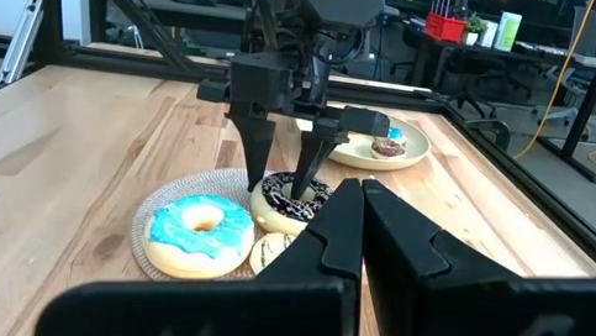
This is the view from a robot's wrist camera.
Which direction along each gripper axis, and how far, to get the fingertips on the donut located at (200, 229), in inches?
Left: 4.4 in, down: 5.3 in and forward: 6.9 in
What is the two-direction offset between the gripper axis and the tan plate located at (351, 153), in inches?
Right: 0.9 in and down: 6.8 in
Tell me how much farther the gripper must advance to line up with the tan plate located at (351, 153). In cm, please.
40.6 cm
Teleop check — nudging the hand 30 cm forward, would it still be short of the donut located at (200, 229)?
No
